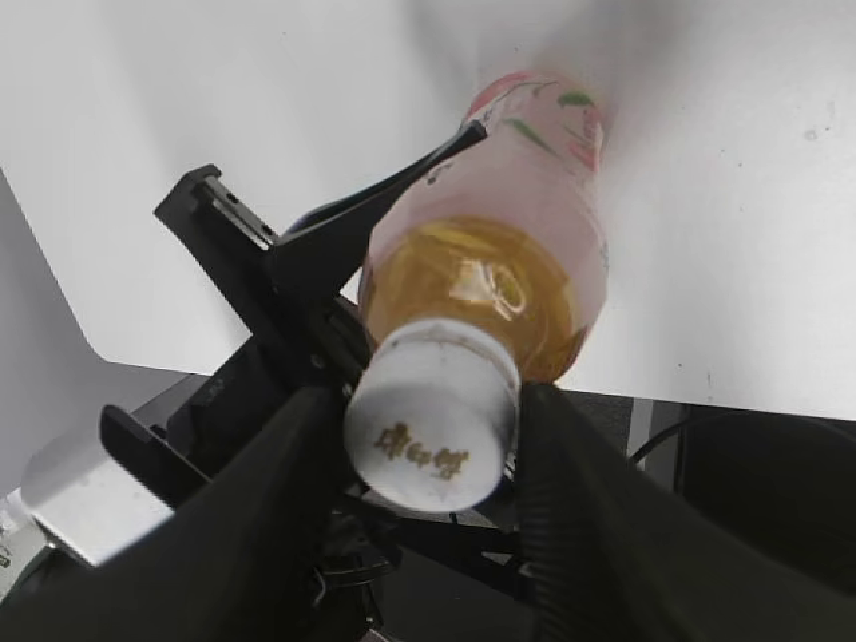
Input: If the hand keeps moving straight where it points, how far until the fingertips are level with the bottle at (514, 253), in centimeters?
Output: I'd say 2.7 cm.
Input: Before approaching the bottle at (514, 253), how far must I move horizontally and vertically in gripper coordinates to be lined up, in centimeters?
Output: Move the gripper 1.9 cm right and 2.5 cm up.
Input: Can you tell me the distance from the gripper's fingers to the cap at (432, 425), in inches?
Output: About 0.5 in straight-line.
